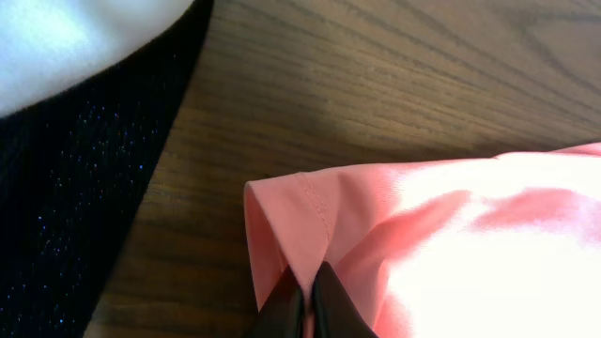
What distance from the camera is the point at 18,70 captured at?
0.194 feet

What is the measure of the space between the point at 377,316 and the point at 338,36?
0.127 metres

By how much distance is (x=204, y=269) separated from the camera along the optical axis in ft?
0.348

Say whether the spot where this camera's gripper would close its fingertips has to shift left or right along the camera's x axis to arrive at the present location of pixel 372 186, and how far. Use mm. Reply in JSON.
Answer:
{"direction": "right", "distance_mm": 30}

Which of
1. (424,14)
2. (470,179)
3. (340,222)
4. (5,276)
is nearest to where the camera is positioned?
(5,276)

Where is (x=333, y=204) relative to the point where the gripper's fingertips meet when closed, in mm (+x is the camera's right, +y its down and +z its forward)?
(13, -20, 26)

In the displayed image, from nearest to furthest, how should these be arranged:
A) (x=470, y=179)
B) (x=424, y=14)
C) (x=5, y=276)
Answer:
(x=5, y=276) < (x=470, y=179) < (x=424, y=14)

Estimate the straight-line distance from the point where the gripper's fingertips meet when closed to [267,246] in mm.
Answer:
19

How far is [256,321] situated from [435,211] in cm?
10.4

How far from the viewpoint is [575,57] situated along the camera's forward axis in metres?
0.208

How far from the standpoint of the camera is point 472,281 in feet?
0.444

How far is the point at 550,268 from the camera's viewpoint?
0.151 metres

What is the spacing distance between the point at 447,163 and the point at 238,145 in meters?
0.097

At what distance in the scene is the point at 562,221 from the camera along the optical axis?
160 mm

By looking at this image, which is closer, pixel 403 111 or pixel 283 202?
pixel 283 202

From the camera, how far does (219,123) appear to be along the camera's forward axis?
4.76 inches

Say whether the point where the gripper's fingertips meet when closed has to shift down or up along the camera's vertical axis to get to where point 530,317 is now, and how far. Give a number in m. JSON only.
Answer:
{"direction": "down", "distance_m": 0.036}

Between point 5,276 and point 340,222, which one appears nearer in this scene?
point 5,276

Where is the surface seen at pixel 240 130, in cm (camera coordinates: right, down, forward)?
(-2.5, -1.6, 12.3)

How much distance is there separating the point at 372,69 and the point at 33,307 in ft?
0.511

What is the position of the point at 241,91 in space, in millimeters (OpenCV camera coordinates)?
(-25, -32, 127)

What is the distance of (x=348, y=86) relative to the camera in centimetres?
14.4

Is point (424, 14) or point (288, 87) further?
point (424, 14)

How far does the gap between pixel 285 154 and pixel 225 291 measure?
0.056m

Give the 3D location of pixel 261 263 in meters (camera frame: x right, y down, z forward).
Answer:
(-0.015, 0.033, 0.109)

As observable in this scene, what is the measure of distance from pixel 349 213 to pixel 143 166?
0.258ft

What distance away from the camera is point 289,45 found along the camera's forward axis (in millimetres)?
140
